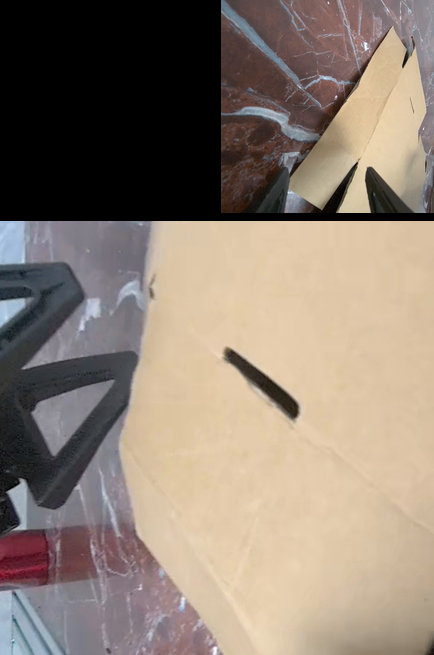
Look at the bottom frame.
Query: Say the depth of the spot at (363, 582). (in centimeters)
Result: Somewhere near 10.8 centimeters.
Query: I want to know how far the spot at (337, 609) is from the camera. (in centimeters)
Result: Around 11.6 centimeters.
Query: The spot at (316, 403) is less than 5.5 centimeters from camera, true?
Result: No
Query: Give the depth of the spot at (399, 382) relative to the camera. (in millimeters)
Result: Looks like 98 millimeters.
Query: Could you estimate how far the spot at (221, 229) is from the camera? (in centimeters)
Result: Its depth is about 16.4 centimeters.
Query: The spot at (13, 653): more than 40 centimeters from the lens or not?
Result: Yes
